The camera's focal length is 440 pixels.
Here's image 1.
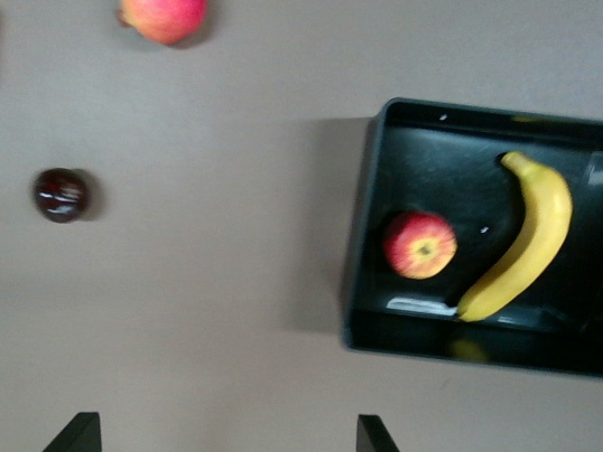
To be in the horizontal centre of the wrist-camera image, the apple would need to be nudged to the left.
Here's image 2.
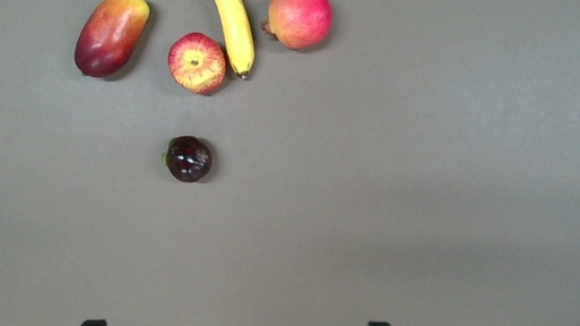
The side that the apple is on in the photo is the left.
